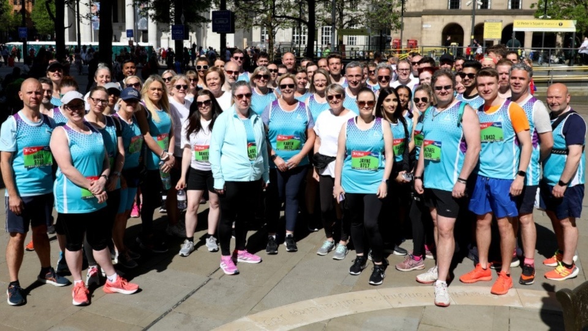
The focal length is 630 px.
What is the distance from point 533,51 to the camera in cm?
2777

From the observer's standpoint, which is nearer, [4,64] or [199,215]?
[199,215]

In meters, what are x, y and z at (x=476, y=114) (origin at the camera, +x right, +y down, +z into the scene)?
(1.66, -0.46, 5.69)

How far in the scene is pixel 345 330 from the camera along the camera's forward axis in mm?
5137

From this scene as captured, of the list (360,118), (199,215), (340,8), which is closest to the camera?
(360,118)

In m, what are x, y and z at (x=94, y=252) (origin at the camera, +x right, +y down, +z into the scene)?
(-1.82, 0.79, 5.70)

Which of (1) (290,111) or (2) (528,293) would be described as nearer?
(2) (528,293)

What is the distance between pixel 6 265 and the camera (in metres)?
6.54

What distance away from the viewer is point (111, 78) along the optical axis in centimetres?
742

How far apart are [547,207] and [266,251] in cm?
305

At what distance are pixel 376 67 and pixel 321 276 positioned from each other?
429 cm

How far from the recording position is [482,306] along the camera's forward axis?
5617mm

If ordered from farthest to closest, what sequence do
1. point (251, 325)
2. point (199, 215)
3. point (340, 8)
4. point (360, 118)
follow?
1. point (340, 8)
2. point (199, 215)
3. point (360, 118)
4. point (251, 325)

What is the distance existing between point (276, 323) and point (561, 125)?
3336mm

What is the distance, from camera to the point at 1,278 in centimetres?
617

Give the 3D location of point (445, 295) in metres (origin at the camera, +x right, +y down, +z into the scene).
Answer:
(1.36, 1.17, 5.65)

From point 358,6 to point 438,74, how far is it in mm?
48851

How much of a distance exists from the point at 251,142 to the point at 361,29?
41.1 meters

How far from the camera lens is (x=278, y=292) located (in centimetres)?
595

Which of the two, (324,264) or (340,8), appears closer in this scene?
(324,264)

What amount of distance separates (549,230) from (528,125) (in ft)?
9.35

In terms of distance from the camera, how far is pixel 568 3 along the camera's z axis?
45969 millimetres

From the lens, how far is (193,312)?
18.1 ft
